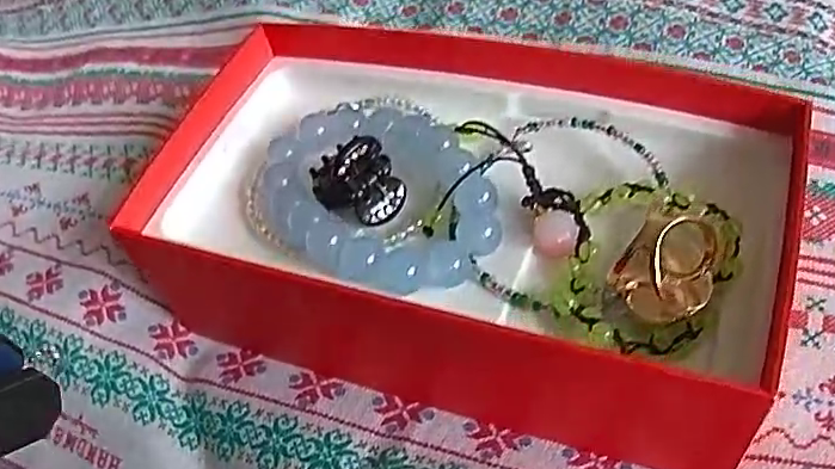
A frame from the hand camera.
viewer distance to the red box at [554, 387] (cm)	17.2
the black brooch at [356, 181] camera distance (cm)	19.6
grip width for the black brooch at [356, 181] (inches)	0.9
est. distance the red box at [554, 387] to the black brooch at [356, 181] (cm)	7.8
